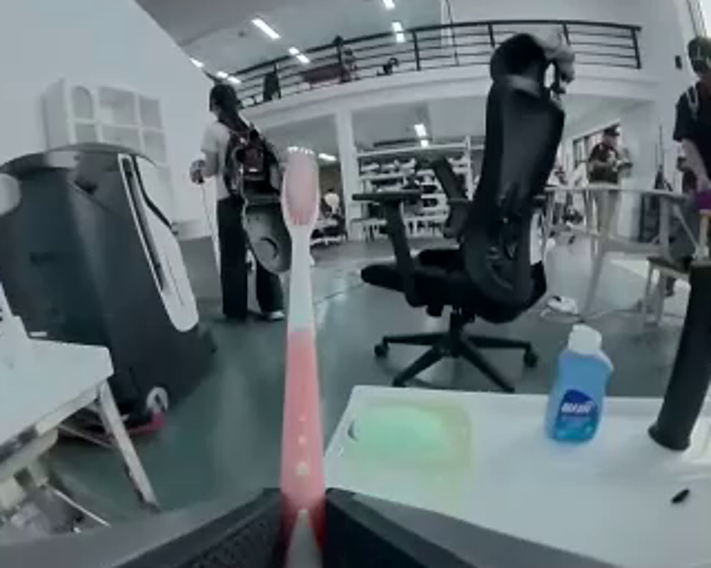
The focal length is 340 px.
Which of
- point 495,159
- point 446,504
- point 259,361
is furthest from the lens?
point 259,361

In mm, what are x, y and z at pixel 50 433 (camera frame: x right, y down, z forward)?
(-584, 278, 449)

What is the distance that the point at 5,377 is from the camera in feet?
1.532

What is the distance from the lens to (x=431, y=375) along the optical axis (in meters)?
1.369

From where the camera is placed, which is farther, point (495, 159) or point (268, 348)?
point (268, 348)

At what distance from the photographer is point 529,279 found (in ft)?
3.333

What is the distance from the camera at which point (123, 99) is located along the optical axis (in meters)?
2.092

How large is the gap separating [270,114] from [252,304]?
497.4cm

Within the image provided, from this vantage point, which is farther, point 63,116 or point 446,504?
point 63,116

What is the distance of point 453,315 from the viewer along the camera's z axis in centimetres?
130.0

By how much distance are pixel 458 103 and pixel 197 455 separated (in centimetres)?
629.8

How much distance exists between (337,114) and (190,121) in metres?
3.309

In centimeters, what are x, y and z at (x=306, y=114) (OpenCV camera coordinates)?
(-82.2, -308.5, 578.4)

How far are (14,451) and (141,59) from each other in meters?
3.256

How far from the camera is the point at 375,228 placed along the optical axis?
6523mm

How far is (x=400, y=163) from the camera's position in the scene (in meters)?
6.165

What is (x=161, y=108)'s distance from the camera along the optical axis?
2.522m

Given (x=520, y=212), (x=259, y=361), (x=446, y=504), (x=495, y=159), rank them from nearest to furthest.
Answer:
(x=446, y=504)
(x=495, y=159)
(x=520, y=212)
(x=259, y=361)

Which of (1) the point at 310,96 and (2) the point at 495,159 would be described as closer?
(2) the point at 495,159

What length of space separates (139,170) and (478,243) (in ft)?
4.079

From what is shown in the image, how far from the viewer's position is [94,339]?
0.909m

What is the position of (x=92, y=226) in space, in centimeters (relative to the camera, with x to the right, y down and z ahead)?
(-84.5, -21.2, 89.9)

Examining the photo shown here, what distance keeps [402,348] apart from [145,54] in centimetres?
321.3
